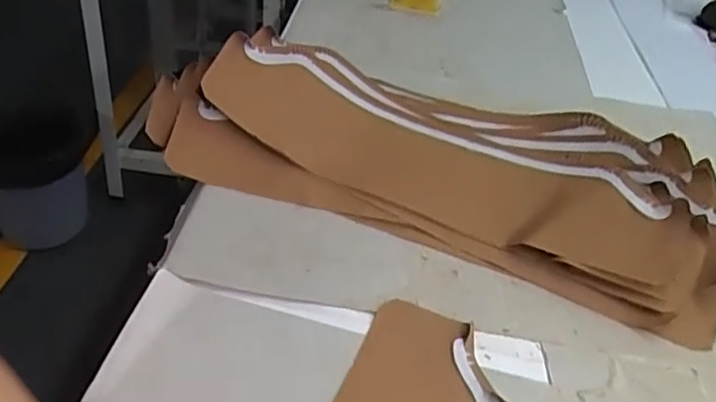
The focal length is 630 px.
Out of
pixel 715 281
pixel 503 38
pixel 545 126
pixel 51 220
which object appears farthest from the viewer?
pixel 51 220

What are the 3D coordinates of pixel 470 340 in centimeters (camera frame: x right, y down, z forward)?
(7.4, 9.3, 43.3)

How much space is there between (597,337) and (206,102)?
0.355 m

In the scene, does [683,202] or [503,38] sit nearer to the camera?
[683,202]

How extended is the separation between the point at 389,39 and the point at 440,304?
1.647ft

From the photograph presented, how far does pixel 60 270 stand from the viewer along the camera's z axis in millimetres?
1516

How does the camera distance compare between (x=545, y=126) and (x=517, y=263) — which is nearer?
(x=517, y=263)

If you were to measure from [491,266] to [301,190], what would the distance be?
0.543ft

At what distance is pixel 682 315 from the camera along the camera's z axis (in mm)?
473

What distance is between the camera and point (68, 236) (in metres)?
1.503

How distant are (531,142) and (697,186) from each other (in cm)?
13.5

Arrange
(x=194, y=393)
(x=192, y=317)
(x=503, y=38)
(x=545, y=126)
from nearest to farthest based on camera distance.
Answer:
(x=194, y=393), (x=192, y=317), (x=545, y=126), (x=503, y=38)

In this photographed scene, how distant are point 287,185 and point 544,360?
24.0 cm

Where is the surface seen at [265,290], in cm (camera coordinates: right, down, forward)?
(-6.6, 6.3, 44.3)

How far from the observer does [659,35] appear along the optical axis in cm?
94.3

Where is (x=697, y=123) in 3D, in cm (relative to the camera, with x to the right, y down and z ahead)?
(37.7, -8.7, 74.4)

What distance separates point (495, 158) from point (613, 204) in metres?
0.102

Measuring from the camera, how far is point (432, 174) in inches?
21.87

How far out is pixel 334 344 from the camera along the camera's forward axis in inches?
16.31

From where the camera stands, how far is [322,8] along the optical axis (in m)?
0.890

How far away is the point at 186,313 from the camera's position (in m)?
0.409

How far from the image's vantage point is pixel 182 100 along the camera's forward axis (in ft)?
1.769

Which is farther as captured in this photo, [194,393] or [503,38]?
[503,38]
